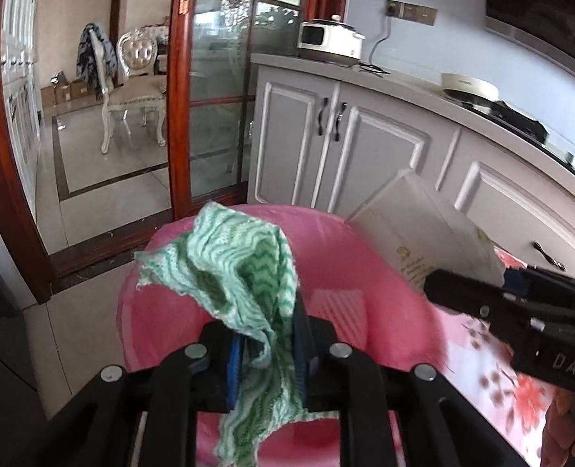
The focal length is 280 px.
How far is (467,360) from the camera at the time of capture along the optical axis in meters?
0.234

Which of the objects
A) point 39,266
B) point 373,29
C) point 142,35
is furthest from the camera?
point 142,35

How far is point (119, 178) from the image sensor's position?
5.114ft

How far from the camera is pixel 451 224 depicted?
0.137 metres

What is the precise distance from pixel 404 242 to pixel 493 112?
2.604ft

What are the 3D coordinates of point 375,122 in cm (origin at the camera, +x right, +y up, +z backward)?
(25.1, 31.1, -71.3)

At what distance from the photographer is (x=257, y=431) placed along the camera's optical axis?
0.286ft

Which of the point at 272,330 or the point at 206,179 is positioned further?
the point at 206,179

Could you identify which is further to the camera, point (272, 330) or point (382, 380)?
point (272, 330)

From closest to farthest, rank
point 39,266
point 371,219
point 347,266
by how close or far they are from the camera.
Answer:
point 371,219 < point 347,266 < point 39,266

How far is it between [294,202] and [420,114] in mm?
591

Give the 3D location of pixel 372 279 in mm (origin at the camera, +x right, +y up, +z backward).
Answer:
(81, -44, -256)

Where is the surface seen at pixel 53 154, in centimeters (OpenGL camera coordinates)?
(-207.2, 70.6, -174.9)

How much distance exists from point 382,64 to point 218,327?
139.5 centimetres

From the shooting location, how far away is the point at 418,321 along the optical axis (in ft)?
0.654

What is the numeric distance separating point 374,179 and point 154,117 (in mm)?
2426

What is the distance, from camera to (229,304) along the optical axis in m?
0.092

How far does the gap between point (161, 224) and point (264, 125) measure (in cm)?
68.5

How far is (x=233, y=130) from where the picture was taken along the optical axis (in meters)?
1.241

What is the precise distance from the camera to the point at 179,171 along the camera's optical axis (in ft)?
3.574

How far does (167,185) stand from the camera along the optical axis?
5.109 feet

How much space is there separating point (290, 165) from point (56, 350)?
1.088 meters

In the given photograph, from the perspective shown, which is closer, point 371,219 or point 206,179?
point 371,219
